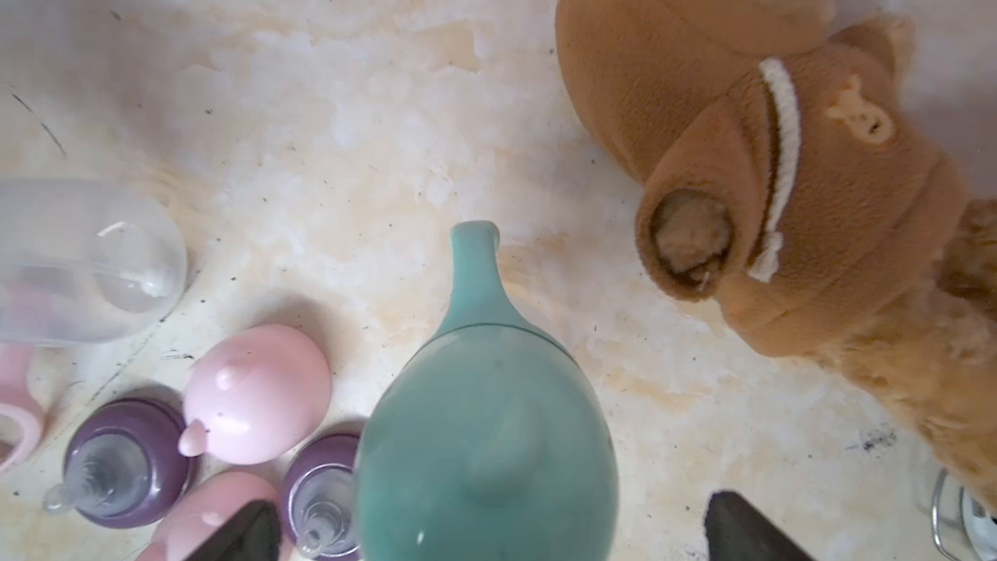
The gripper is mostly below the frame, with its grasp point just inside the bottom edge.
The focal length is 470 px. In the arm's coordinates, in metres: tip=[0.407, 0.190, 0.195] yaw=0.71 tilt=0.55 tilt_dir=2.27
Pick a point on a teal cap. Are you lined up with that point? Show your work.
Teal cap: at (486, 497)
Spot straight below the gripper: (490, 539)
Error right in the picture ≈ -0.001 m
Error up in the picture ≈ 0.008 m
Picture right, in the arm's axes = (cos(yaw), sin(yaw)) = (cos(0.71), sin(0.71)) = (0.758, 0.652)
Picture up, in the arm's axes = (-sin(yaw), cos(yaw)) = (-0.652, 0.758)
Move = error right × picture right + error up × picture up = -0.001 × (0.758, 0.652) + 0.008 × (-0.652, 0.758) = (-0.006, 0.005) m
Goal = tip + move = (0.407, 0.190) + (-0.006, 0.005) = (0.401, 0.195) m
Distance to move = √((-0.006)² + 0.005²) = 0.008 m
Lined up (within 0.02 m)? 0.008 < 0.02, so yes
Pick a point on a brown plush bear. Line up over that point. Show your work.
Brown plush bear: at (755, 148)
Spot straight below the gripper: (490, 539)
Error right in the picture ≈ 0.101 m
Error up in the picture ≈ 0.101 m
Picture right, in the arm's axes = (cos(yaw), sin(yaw)) = (cos(0.71), sin(0.71)) = (0.758, 0.652)
Picture up, in the arm's axes = (-sin(yaw), cos(yaw)) = (-0.652, 0.758)
Move = error right × picture right + error up × picture up = 0.101 × (0.758, 0.652) + 0.101 × (-0.652, 0.758) = (0.011, 0.142) m
Goal = tip + move = (0.407, 0.190) + (0.011, 0.142) = (0.418, 0.332) m
Distance to move = √(0.011² + 0.142²) = 0.142 m
Lined up before the move (within 0.02 m)? 0.142 ≥ 0.02, so no
